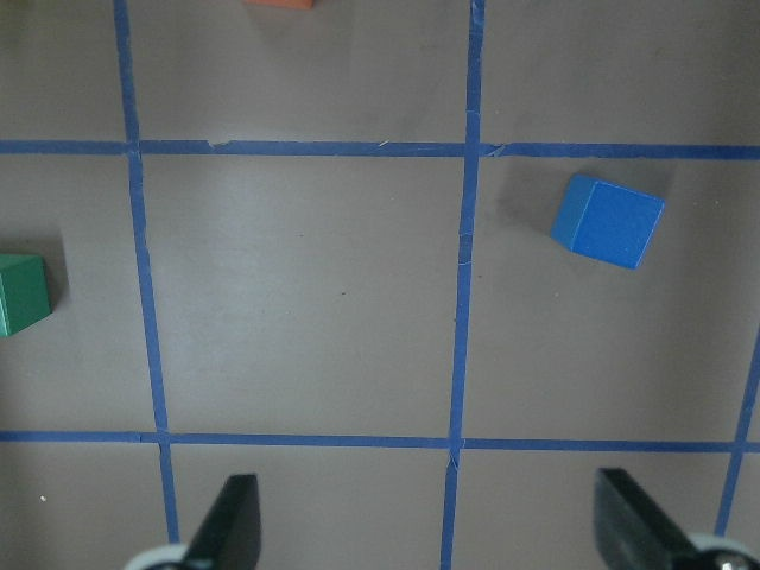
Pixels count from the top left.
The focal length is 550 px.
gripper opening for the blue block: 6 centimetres
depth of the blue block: 36 centimetres
